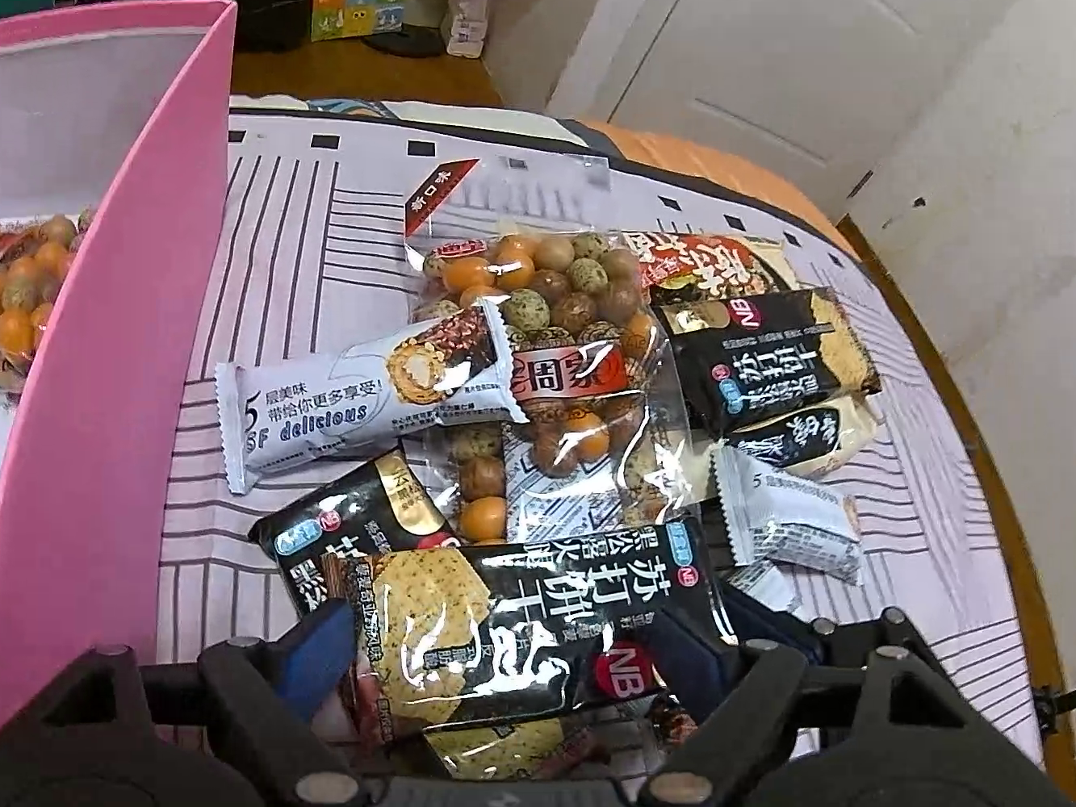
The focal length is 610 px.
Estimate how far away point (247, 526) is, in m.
0.178
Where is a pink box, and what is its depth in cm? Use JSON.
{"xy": [68, 107], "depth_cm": 16.5}
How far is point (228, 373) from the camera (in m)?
0.189
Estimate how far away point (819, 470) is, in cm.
25.2
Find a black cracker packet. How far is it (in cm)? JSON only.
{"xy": [377, 508], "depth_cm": 17.7}
